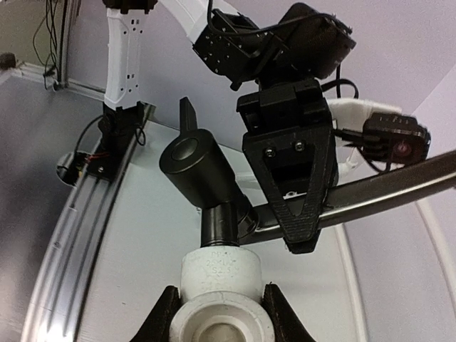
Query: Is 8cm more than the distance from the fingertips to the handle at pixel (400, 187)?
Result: No.
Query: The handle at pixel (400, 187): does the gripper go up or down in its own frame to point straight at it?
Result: Up.
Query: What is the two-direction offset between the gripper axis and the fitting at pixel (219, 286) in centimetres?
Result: Left by 0.3cm / up by 1.1cm.
